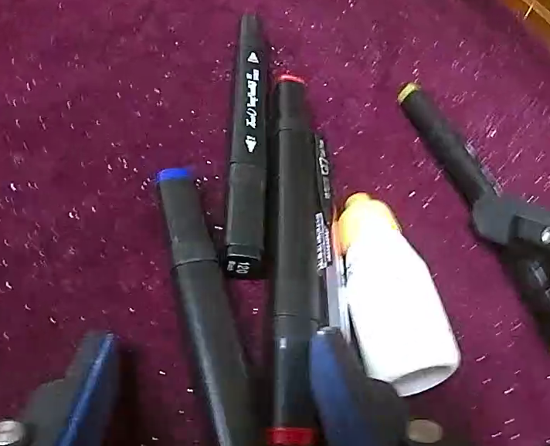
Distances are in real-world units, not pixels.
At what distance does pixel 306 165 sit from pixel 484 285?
8.9 centimetres

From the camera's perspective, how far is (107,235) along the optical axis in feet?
0.469

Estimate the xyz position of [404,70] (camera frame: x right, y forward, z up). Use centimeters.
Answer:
(7.7, 26.0, 8.7)

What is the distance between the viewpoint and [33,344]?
0.115 metres

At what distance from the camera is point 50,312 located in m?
0.123

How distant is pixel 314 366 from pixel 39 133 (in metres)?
0.126

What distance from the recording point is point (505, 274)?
0.188m

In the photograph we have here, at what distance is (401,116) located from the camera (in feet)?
0.756

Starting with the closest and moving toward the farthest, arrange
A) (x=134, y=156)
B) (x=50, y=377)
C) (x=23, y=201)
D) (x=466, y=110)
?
(x=50, y=377)
(x=23, y=201)
(x=134, y=156)
(x=466, y=110)

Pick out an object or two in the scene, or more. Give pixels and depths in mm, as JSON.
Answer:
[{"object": "black marker", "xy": [249, 144], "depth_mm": 164}, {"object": "blue-capped pen", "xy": [206, 314], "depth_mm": 127}, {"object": "red-capped marker", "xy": [291, 252], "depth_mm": 143}, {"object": "thin pen", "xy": [326, 206], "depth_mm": 161}]

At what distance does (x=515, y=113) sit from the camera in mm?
279

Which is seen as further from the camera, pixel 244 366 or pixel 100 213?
pixel 100 213

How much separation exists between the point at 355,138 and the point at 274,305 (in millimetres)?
102

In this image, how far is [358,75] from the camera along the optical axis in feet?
0.791

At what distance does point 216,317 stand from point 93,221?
53mm

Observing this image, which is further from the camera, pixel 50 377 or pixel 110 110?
pixel 110 110

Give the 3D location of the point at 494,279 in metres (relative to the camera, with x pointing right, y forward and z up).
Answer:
(0.093, 0.184, -0.023)

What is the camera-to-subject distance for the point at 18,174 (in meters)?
0.145
